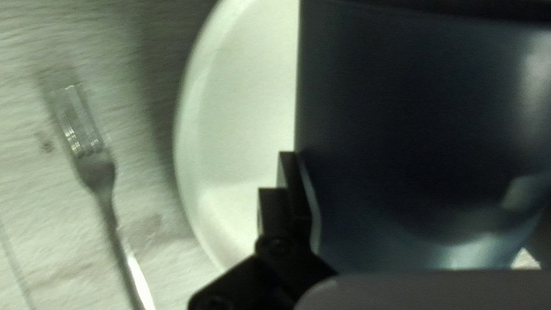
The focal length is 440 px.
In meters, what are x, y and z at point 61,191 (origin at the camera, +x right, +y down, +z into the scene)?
(-0.123, 0.021, 0.240)

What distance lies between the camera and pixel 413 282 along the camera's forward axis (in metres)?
0.081

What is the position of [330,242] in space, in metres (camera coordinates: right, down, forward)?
(0.017, 0.028, 0.139)

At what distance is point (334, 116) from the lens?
0.123m

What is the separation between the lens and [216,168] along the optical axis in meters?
0.262

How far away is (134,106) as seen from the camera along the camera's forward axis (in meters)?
0.245

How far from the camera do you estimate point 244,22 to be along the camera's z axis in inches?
9.92

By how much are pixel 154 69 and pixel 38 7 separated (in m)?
0.066

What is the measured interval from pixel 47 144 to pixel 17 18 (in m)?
0.067

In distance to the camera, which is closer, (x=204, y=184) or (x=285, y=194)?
(x=285, y=194)

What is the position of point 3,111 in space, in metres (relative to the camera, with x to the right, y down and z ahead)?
(-0.146, -0.024, 0.224)

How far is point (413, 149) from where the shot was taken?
4.43 inches

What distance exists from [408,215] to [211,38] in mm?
156

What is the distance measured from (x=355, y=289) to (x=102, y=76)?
0.673 ft

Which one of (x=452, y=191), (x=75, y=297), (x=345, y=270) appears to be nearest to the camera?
(x=452, y=191)

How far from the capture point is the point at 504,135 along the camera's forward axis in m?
0.107

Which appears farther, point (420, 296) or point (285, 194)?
point (285, 194)

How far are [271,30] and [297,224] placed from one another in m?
0.172

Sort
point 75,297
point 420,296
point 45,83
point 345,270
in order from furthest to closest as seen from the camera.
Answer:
point 75,297
point 45,83
point 345,270
point 420,296

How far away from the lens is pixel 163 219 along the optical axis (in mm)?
261

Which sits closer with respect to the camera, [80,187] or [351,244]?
[351,244]

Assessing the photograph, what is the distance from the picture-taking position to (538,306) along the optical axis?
77 mm
